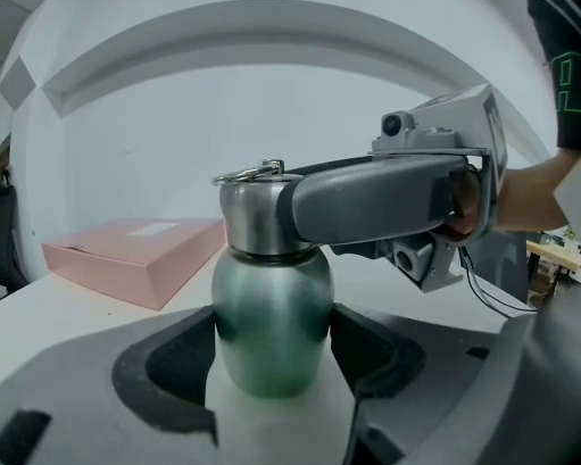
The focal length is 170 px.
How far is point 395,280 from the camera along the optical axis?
0.23 m

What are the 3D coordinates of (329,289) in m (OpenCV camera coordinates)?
(0.018, 0.027, 0.078)

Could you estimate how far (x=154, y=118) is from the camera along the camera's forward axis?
1.400ft

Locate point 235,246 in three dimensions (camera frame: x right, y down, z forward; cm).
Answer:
(-2.3, 0.6, 7.1)

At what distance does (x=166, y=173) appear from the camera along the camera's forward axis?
486mm

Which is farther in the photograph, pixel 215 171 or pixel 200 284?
pixel 215 171

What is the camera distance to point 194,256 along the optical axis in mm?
239

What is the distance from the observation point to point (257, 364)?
0.07m

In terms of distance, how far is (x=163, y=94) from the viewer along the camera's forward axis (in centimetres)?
40.7

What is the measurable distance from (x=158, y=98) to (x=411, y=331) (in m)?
0.81

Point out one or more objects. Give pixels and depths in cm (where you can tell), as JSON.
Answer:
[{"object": "green travel cup", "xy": [272, 309], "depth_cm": 6.6}, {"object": "counter", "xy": [79, 309]}]

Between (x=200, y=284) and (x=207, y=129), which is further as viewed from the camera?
(x=207, y=129)

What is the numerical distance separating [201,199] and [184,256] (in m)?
0.38

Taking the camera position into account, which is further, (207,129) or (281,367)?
(207,129)

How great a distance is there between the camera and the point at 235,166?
0.51m

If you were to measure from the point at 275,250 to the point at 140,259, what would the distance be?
6.80 inches

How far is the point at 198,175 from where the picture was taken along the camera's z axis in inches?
19.76

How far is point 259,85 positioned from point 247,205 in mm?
614
